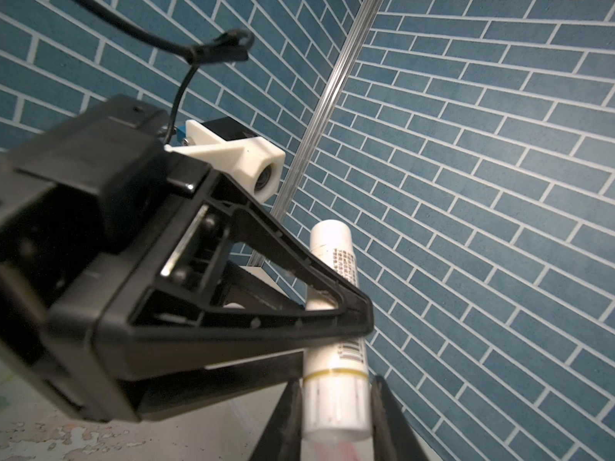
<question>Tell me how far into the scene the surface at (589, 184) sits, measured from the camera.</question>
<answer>387 mm</answer>
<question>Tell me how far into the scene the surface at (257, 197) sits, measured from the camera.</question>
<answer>175 mm</answer>
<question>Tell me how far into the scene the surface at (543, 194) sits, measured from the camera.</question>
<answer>423 mm</answer>
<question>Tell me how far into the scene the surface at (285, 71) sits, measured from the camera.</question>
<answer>664 mm</answer>
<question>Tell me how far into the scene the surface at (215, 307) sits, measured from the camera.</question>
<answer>73 mm</answer>
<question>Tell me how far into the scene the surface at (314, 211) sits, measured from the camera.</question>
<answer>759 mm</answer>
